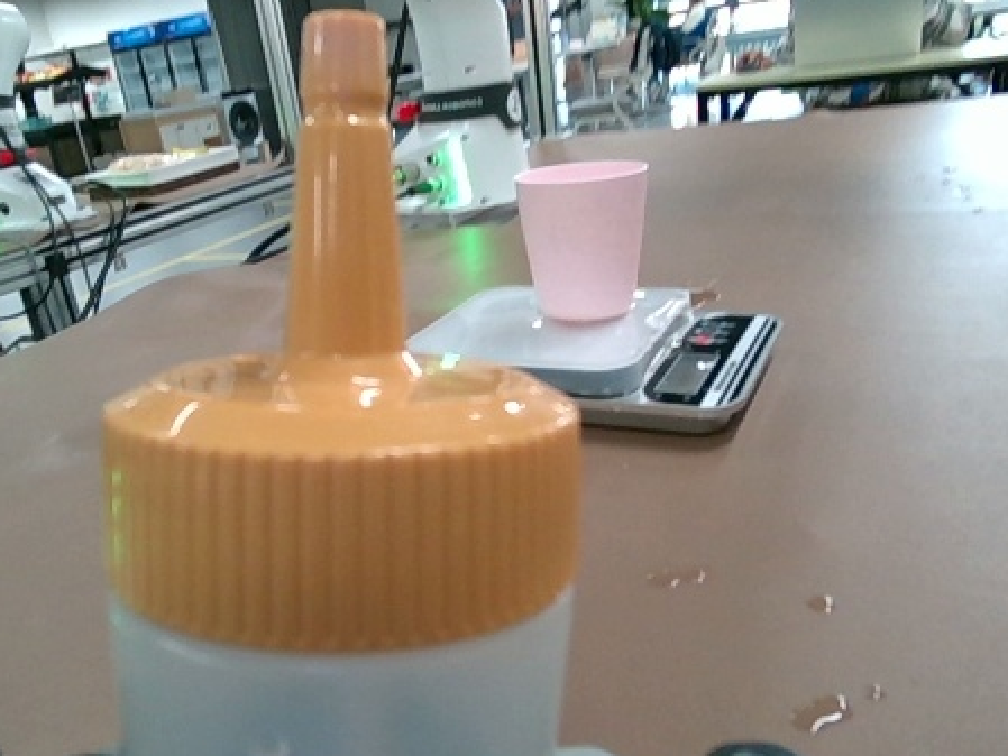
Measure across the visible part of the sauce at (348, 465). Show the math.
Real size ≈ 4.5 cm
Endpoints: (104, 465), (580, 465)
Size in the image = 580 - 104 = 476 px
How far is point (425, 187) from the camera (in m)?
1.050
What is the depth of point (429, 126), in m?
1.040
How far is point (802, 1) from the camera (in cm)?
237.7
